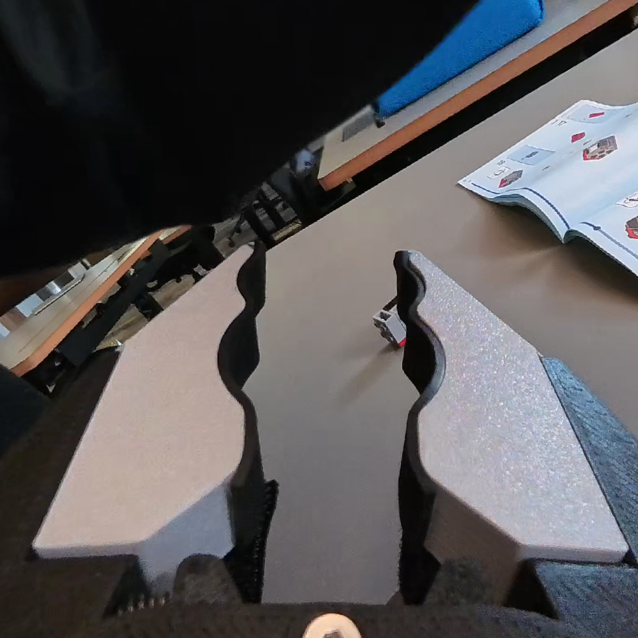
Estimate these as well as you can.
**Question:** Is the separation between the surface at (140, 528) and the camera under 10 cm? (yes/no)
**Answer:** yes

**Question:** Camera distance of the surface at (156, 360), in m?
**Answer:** 0.093 m

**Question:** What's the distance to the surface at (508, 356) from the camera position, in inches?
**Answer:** 3.7 in

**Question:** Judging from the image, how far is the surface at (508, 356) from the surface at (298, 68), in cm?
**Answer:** 10.5 cm

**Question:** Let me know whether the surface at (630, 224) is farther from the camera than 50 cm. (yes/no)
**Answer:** no

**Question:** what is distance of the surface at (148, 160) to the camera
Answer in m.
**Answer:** 0.183 m

